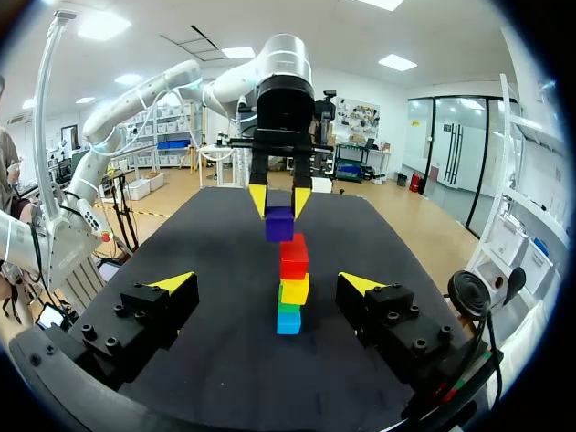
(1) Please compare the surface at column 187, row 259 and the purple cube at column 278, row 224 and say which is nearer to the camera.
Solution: the purple cube at column 278, row 224
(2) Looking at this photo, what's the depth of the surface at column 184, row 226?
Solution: about 46.1 cm
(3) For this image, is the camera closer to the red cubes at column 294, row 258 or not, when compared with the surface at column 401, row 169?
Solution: yes
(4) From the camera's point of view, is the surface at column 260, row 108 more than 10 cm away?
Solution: yes
